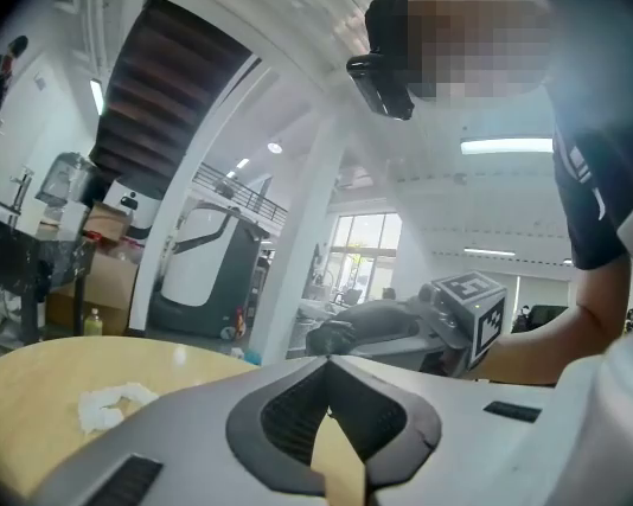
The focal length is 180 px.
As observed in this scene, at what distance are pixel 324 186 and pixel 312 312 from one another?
1021mm

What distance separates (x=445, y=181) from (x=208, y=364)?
305.3 cm

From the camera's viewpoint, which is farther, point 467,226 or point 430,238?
point 430,238

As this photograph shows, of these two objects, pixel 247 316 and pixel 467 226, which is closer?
pixel 247 316

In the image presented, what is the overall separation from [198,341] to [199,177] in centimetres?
624.9

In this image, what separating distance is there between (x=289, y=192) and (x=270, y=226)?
1764 mm

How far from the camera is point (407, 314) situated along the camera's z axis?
0.188m

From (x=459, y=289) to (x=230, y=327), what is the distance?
5.240 feet

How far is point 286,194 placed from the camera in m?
7.344

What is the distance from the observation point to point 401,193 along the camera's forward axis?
264.9 cm

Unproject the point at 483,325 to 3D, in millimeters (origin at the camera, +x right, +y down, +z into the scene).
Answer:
(156, 67, 121)

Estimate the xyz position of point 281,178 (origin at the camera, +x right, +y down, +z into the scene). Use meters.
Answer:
(-1.436, -3.034, 7.007)

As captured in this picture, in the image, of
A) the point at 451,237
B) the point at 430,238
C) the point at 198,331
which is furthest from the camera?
the point at 430,238

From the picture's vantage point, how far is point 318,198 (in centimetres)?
142.8

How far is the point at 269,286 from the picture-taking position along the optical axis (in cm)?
133.2

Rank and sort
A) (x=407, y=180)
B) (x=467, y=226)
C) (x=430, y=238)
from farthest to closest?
(x=430, y=238)
(x=467, y=226)
(x=407, y=180)

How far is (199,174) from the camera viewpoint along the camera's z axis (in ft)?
17.816

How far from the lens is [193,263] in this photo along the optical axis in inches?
47.65

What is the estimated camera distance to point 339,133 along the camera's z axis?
1562mm

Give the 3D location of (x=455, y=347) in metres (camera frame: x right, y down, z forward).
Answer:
(0.127, 0.086, 0.124)

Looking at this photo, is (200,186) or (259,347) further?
(200,186)

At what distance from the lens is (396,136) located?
187.3cm

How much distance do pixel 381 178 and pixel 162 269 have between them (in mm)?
2721
